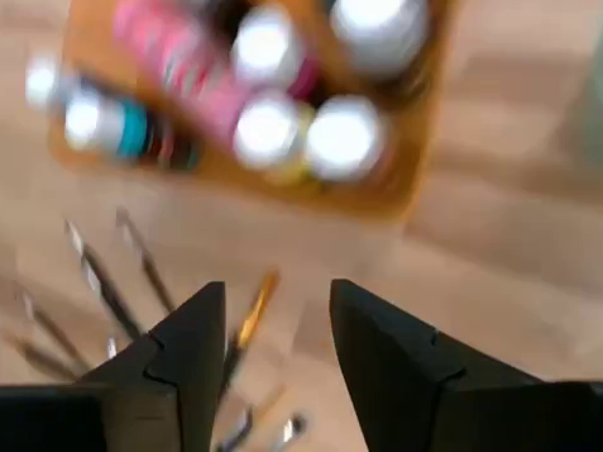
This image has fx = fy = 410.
Query: Along the gripper frame's vertical axis, how far is the gold-ferruled paintbrush at x=242, y=337 from where the gripper points (centimeters)?
Result: Offset is 11.9 cm down.
Query: How far does the TCP still need to travel forward to reach the level of the gold-ferruled paintbrush at x=242, y=337 (centimeters)?
Result: About 14.4 cm.
Query: How far is the gold-ferruled paintbrush at x=242, y=337 displaced sideways from the gripper fingers (centimeters)?
Result: 1.4 cm left, more or less.
